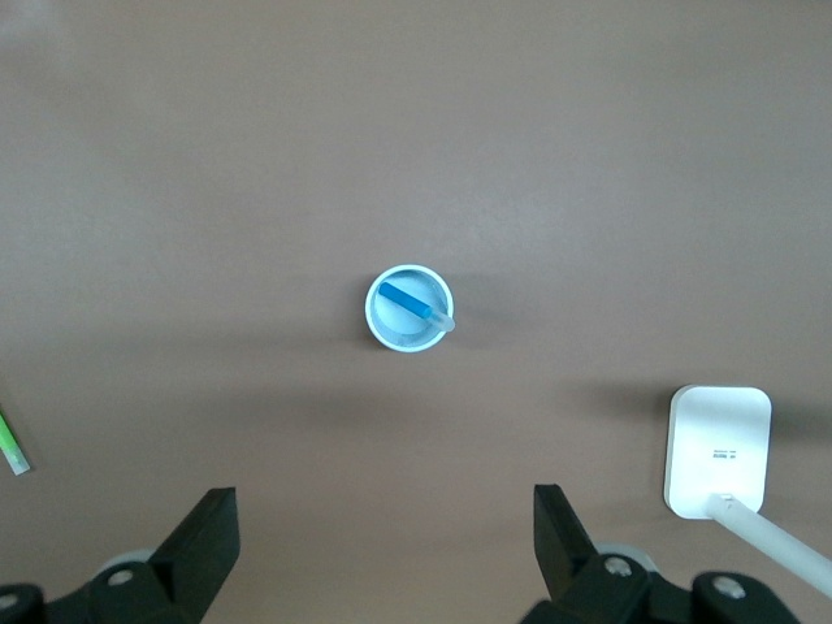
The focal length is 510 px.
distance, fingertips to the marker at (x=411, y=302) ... 16.7 inches
